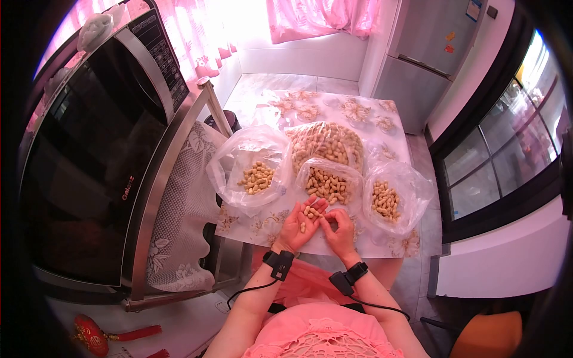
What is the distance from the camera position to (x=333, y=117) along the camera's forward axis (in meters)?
0.65

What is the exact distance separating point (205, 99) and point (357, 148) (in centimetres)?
44.8

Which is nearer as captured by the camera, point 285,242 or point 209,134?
point 285,242

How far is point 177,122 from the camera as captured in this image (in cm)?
33.6

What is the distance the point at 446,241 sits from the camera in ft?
2.83

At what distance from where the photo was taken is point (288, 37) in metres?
1.20

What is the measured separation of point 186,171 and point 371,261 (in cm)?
58.6

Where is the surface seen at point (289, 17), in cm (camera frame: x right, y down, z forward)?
(-5.4, -123.7, 103.6)

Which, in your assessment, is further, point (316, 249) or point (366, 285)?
point (316, 249)

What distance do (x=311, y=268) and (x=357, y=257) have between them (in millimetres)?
172

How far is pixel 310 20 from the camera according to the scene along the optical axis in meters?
1.07

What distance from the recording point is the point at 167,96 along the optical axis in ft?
0.83

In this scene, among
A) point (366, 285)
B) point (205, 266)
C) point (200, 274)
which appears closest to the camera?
point (366, 285)

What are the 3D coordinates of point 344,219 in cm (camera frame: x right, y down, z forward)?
(11.5, 10.8, 42.4)

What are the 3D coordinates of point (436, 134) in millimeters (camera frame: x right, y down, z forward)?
(1159, -341, 1162)

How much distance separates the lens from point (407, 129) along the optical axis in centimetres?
135.4

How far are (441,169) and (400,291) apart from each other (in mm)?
958

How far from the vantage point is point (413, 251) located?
0.44 m

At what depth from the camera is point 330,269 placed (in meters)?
0.95

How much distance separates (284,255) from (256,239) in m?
0.12

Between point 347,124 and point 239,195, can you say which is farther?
point 347,124

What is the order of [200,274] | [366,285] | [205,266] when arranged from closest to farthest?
[366,285]
[200,274]
[205,266]

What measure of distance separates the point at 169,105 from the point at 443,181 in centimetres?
159.0
